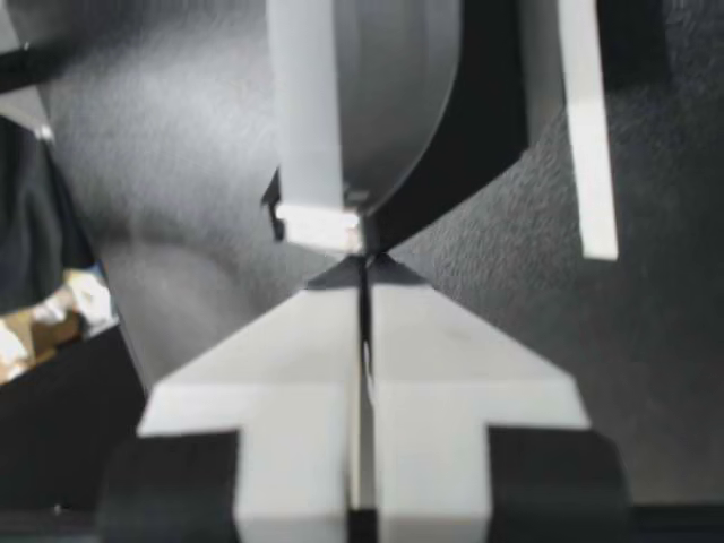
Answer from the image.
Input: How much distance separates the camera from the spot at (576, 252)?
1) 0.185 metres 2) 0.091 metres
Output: 1
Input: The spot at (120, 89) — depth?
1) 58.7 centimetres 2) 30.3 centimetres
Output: 2
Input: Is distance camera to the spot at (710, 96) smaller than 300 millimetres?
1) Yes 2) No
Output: 1
